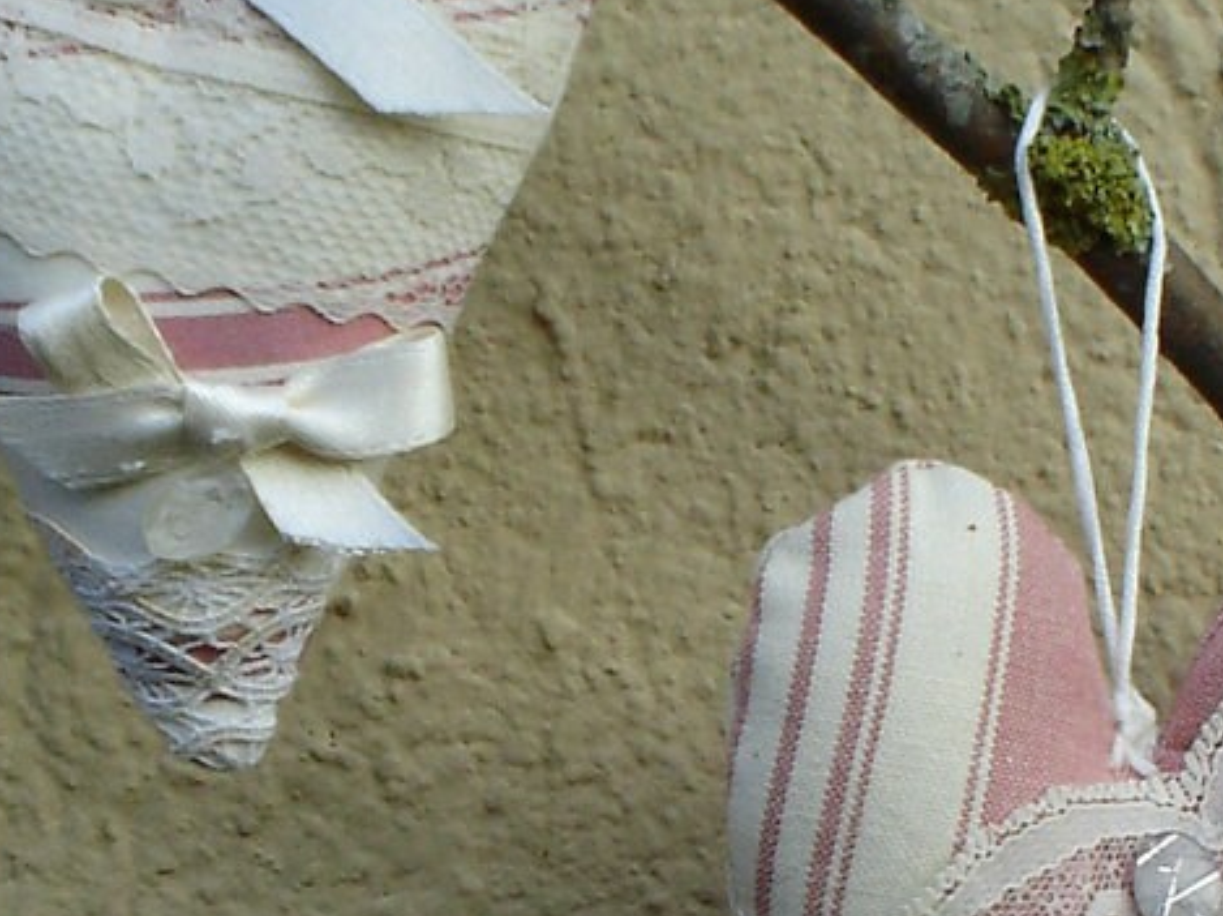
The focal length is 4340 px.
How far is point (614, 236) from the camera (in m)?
0.54
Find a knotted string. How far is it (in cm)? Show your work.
Location: (1075, 431)
Edge pixels: (1044, 95), (1146, 768)
Apparent size = sqrt((1146 - 1044)**2 + (768 - 95)**2) = 681 px
Real size ~ 7.9 cm
Distance from the camera = focal length * real size / apparent size = 4340 * 7.9 / 681 = 50.3 cm
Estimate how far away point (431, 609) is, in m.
0.53
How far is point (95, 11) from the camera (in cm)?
43.3
